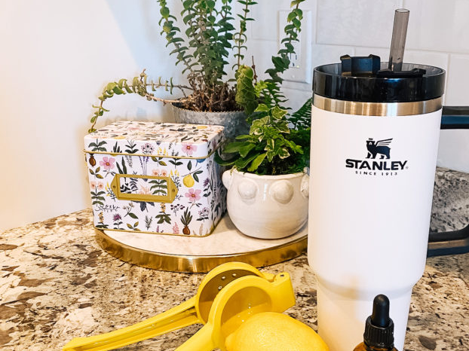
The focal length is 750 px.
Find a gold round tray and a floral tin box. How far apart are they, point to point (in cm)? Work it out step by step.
Gold round tray: pixel (199, 248), depth ≈ 83.5 cm
Floral tin box: pixel (155, 178), depth ≈ 84.2 cm
Difference in the image plane ≈ 9.3 cm
Depth difference = 84.2 - 83.5 = 0.7 cm
Straight-line distance = √(difference in the image plane² + depth difference²) = √(9.3² + 0.7²) = 9.3 cm
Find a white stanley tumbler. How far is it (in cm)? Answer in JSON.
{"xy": [382, 190], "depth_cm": 54.5}
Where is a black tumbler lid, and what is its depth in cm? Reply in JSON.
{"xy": [378, 81], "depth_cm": 52.0}
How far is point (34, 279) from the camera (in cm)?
80.5
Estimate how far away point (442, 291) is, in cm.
76.9
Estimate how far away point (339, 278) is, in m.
0.581
